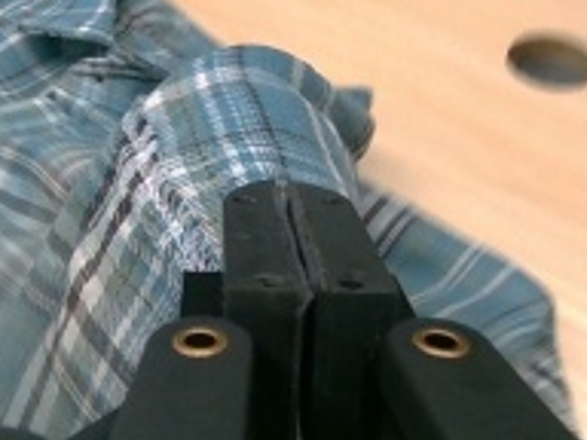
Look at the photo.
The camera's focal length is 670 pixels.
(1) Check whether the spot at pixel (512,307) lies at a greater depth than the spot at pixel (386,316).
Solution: Yep
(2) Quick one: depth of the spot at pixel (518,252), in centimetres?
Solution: 31
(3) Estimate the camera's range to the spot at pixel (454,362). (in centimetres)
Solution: 7
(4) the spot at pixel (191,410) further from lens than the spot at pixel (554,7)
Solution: Nope
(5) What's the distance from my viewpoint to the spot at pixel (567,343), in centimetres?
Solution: 28
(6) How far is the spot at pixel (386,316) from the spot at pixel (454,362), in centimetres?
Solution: 1
